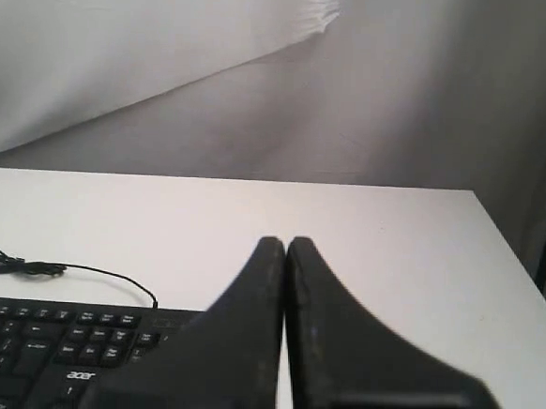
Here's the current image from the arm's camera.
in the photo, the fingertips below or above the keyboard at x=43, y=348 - Above.
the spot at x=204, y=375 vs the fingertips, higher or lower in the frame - Lower.
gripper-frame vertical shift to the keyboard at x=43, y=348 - Down: 22.0 centimeters.
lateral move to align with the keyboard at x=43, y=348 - Left: 20.6 centimeters.
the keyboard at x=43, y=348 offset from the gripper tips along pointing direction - 22.8 centimeters.
